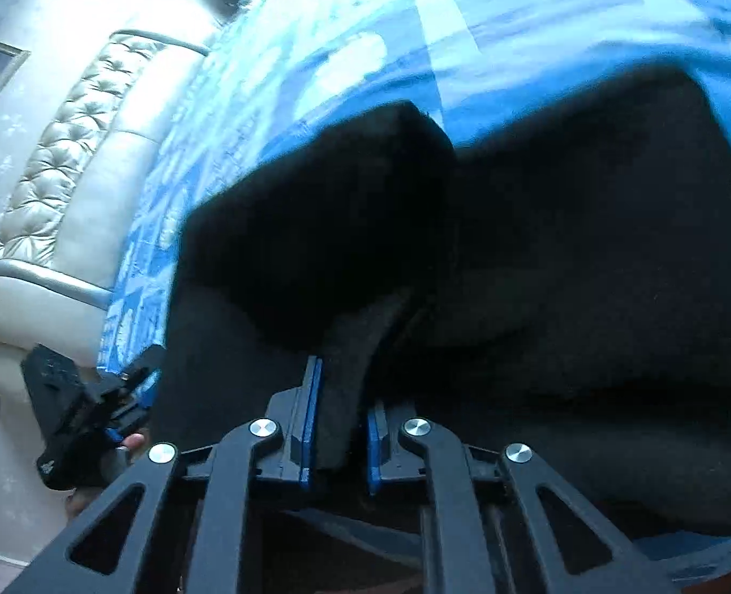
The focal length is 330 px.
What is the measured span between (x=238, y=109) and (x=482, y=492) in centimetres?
61.8

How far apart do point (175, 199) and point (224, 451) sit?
2.250ft

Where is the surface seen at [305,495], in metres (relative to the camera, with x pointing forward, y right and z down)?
(0.067, -0.013, 0.047)

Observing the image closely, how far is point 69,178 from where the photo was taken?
0.79 metres

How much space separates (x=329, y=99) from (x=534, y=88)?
0.669 ft

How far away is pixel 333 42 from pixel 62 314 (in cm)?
106.6

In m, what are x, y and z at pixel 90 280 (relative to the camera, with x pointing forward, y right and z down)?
(0.817, -0.912, -0.042)

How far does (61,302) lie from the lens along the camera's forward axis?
0.71m

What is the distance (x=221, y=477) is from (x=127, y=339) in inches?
27.93

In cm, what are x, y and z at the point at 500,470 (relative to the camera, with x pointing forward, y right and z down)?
(6.8, 3.3, 4.2)

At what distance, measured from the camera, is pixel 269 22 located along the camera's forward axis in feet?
2.09

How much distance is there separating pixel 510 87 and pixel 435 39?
0.10m

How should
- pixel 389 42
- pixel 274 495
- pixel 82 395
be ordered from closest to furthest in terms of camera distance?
pixel 274 495
pixel 82 395
pixel 389 42

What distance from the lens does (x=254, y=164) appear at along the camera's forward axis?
0.35 m

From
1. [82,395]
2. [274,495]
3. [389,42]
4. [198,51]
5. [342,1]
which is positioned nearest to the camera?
[274,495]

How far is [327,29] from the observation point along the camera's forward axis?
352mm

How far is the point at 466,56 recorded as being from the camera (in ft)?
0.60

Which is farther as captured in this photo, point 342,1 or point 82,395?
point 342,1

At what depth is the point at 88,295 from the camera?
0.80m

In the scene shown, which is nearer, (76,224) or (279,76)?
(279,76)

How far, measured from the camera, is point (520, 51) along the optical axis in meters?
0.15

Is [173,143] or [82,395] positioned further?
[173,143]

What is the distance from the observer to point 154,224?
66.9 cm
